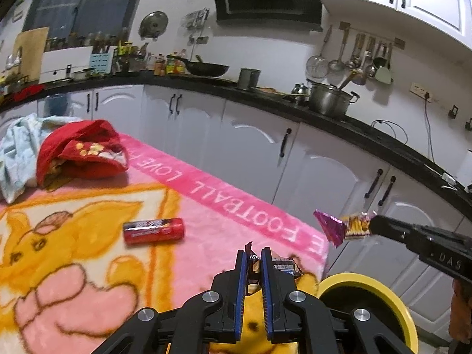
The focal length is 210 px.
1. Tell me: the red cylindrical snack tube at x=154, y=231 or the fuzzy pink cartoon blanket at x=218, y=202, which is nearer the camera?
The red cylindrical snack tube.
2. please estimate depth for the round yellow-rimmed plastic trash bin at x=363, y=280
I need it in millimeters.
381 mm.
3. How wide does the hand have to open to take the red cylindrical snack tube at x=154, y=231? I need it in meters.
0.033 m.
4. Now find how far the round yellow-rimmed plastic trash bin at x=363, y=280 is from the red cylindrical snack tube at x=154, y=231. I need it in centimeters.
41.1 cm.
